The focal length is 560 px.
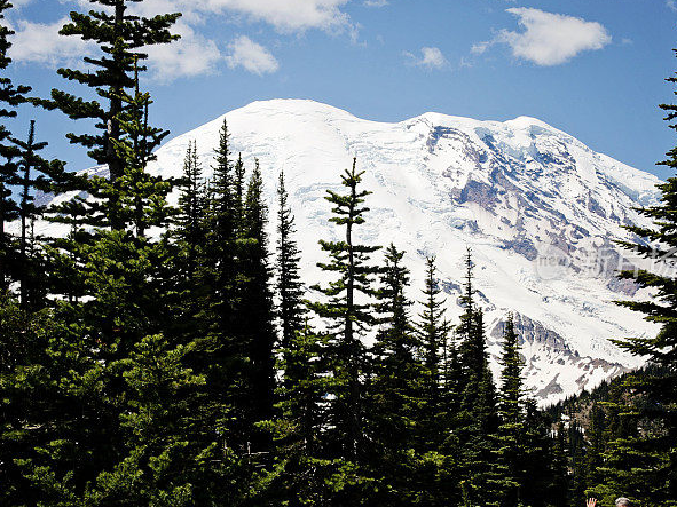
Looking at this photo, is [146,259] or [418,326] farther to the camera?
[418,326]

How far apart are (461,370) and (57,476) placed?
109 ft

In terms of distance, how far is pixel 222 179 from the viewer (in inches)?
1454

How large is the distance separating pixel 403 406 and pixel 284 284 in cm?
1390

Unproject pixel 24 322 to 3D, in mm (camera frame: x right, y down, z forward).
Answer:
(-7584, 1662, 13493)

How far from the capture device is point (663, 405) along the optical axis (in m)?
16.7

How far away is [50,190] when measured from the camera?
1578 centimetres

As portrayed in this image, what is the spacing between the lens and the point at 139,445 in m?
12.8

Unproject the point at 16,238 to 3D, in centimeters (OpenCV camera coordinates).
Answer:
(-925, -42, 1607)

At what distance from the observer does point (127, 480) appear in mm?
12109

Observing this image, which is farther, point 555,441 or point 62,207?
point 555,441

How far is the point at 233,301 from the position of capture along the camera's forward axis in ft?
105

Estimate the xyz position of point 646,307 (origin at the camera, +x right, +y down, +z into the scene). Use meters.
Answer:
(8.69, 1.52, 15.97)

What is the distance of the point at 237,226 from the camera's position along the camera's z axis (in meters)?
34.1

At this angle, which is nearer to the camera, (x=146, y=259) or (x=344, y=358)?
(x=146, y=259)

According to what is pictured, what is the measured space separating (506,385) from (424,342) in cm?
561

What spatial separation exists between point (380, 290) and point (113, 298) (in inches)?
542

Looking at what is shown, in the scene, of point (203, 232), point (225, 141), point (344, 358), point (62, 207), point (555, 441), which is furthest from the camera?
point (555, 441)

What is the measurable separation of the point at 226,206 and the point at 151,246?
20.3 metres

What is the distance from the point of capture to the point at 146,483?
12260 millimetres

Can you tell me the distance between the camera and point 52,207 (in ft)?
52.4

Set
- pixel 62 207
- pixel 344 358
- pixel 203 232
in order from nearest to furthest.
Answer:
pixel 62 207, pixel 344 358, pixel 203 232

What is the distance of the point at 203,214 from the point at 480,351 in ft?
78.7
